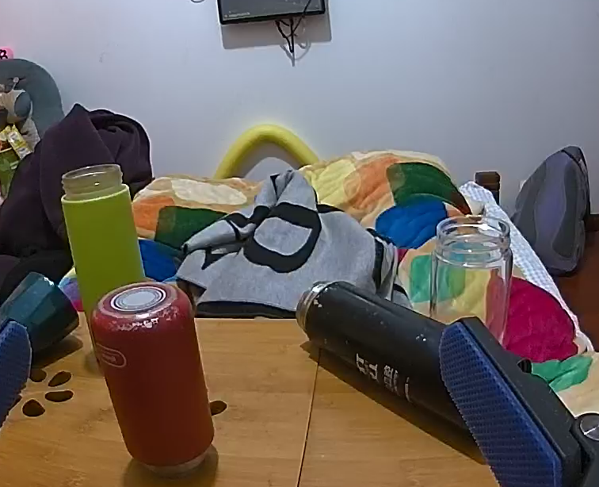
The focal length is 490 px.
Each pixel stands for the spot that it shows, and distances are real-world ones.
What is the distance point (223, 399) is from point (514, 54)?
1841 millimetres

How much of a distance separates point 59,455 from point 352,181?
91.9cm

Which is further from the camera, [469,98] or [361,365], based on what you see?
[469,98]

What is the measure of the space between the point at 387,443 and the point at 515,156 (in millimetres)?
1841

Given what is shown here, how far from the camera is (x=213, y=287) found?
0.648 metres

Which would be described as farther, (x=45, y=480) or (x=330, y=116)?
(x=330, y=116)

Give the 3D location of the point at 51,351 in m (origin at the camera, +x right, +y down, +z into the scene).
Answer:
(-0.251, 0.118, 0.452)

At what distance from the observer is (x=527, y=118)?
1821 mm

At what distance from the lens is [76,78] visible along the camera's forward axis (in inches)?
73.60

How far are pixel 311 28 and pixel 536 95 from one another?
96.2cm

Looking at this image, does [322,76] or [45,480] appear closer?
[45,480]

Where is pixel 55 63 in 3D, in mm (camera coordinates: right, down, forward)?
(-1057, -773, 1842)

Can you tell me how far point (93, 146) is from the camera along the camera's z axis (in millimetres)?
1090

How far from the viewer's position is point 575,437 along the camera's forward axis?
0.076 metres

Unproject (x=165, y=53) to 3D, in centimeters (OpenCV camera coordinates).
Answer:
(-52.8, -76.1, 181.3)

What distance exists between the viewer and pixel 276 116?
189.9cm

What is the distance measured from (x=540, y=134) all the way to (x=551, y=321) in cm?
150.8

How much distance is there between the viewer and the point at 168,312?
262 millimetres

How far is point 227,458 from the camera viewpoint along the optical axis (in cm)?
32.1

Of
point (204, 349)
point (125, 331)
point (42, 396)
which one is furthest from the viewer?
point (204, 349)

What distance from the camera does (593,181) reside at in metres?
1.907

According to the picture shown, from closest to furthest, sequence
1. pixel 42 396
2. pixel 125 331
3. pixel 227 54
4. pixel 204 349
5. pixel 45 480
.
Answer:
pixel 125 331 < pixel 45 480 < pixel 42 396 < pixel 204 349 < pixel 227 54

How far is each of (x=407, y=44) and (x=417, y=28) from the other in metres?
0.077
